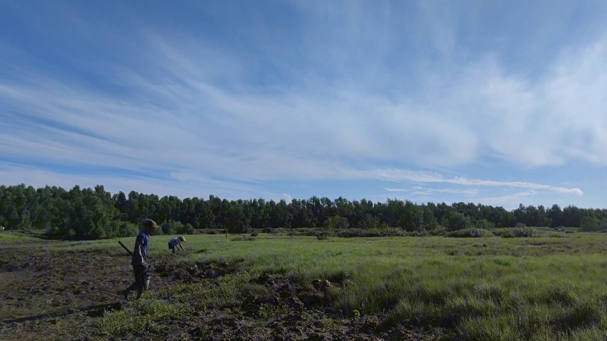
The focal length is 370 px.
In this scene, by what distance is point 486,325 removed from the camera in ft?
16.5

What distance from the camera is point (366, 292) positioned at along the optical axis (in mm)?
7652

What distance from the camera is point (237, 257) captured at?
1555cm

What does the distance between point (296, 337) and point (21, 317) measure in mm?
5857

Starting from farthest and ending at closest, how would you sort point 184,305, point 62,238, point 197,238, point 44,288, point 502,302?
point 62,238, point 197,238, point 44,288, point 184,305, point 502,302

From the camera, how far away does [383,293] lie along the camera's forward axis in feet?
24.8

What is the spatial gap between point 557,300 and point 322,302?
4258 mm

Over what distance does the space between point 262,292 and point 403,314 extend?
381cm

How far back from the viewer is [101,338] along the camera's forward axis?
238 inches

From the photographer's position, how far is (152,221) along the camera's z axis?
8953 mm

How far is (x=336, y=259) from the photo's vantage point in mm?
13156

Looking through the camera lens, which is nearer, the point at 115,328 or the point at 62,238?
the point at 115,328

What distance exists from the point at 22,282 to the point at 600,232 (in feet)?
200

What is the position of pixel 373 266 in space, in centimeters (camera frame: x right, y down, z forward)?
(200, 272, 1053)

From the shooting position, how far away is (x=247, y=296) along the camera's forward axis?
28.4ft

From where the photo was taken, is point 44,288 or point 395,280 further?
point 44,288

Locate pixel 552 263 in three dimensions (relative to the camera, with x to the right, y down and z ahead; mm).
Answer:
(6777, 2544, 10102)

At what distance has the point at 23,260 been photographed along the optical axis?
18.7 m

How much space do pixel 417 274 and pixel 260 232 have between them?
7256 centimetres

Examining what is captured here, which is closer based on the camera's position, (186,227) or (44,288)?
(44,288)

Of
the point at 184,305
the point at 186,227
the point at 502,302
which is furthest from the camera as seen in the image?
the point at 186,227

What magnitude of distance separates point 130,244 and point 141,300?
2224 cm

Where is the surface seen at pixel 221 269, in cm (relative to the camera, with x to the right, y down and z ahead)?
(-295, 357, 1341)
